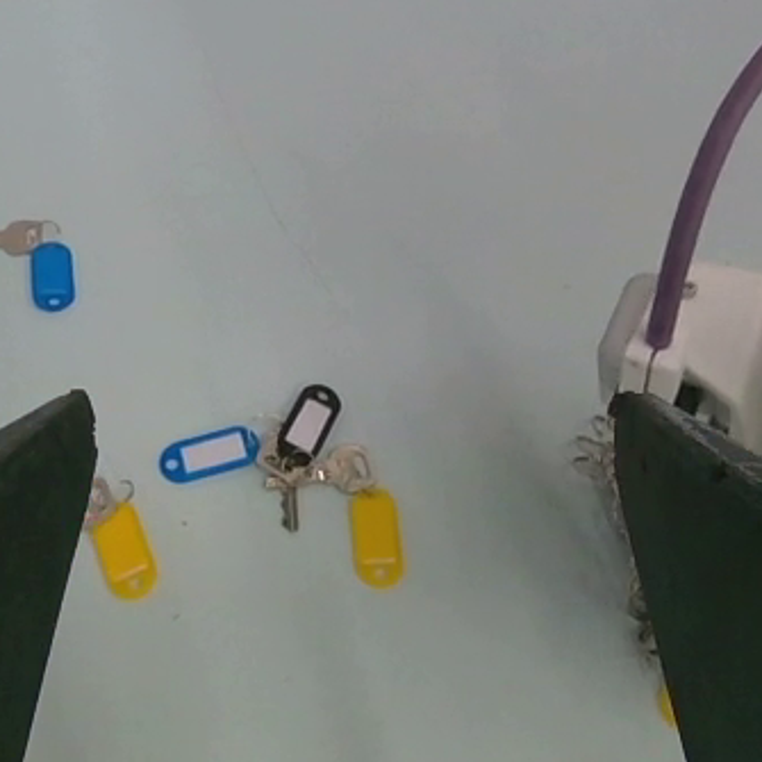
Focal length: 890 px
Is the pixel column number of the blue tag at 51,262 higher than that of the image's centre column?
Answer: no
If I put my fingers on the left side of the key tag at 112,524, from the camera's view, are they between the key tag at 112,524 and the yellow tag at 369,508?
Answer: no
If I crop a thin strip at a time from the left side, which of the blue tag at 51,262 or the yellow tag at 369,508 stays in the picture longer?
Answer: the yellow tag
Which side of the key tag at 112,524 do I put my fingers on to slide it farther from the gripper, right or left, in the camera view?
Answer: right
